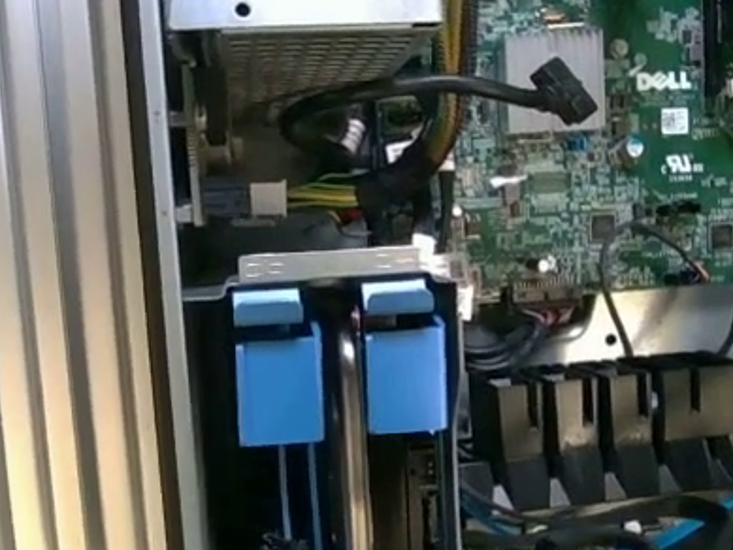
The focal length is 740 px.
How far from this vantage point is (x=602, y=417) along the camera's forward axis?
0.876 feet

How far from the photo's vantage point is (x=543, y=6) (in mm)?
327

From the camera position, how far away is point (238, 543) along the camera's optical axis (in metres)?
0.225

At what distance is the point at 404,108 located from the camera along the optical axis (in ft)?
1.034

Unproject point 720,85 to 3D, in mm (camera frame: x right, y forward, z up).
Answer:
(156, 333, 84)

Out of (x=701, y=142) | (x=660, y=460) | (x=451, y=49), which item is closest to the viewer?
(x=451, y=49)

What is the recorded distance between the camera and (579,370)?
0.279m

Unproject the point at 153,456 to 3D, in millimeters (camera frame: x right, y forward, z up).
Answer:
(-98, 336, -84)

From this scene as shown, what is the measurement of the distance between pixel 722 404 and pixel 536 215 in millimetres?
110

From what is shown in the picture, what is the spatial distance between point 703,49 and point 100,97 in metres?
0.270

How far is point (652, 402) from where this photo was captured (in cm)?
27.0

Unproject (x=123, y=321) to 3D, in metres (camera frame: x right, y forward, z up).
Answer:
(-0.110, 0.331, -0.021)

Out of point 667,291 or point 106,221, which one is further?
point 667,291

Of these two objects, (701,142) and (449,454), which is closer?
(449,454)

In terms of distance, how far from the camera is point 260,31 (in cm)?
16.7

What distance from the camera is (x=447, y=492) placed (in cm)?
20.1

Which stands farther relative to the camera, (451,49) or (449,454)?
(451,49)

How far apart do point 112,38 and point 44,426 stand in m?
0.175

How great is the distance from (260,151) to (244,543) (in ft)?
0.536

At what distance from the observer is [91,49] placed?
32.1 centimetres

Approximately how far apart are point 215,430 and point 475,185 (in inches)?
6.96

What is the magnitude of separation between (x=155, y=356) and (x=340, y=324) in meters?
0.049

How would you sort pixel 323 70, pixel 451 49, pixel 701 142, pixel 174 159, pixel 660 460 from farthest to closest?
pixel 701 142 > pixel 660 460 > pixel 451 49 > pixel 323 70 > pixel 174 159
